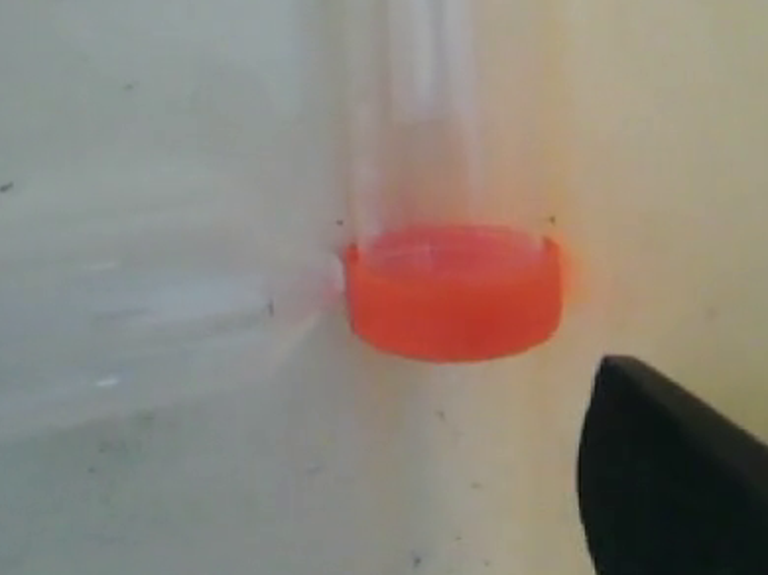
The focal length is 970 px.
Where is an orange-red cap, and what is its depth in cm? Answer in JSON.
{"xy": [436, 292], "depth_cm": 15.4}
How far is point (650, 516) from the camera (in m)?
0.10
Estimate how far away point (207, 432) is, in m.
0.16
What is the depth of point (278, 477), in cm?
16.7
